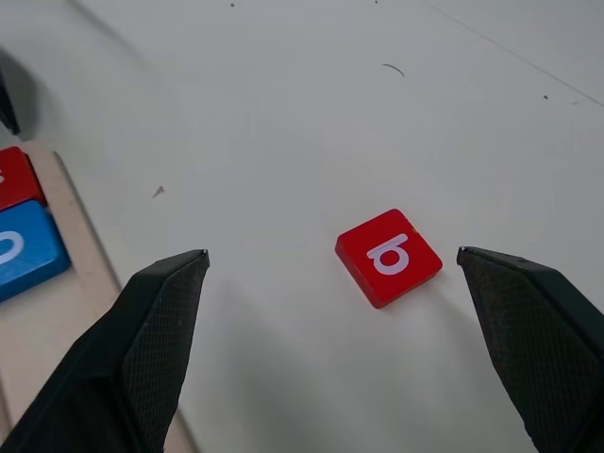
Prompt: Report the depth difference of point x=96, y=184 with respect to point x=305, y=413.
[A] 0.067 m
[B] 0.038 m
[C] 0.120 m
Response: [B]

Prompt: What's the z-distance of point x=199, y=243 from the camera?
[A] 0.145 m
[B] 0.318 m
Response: [A]

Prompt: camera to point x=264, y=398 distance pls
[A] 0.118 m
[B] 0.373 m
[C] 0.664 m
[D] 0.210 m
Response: [A]

